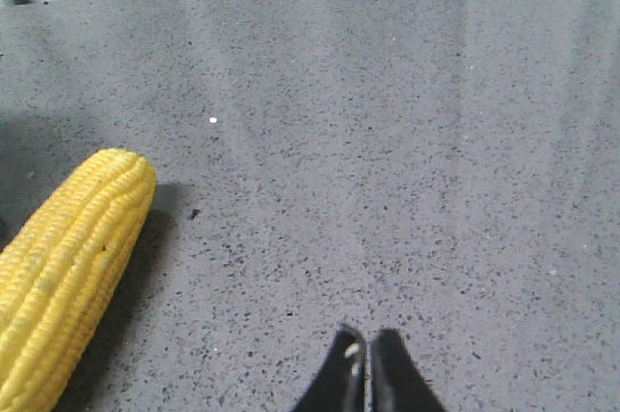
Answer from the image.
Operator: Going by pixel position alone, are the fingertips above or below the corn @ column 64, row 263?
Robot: Below
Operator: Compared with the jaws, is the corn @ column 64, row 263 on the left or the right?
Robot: Left
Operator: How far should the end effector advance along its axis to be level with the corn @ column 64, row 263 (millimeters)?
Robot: 125 millimeters
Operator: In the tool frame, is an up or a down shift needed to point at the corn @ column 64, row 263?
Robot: Down
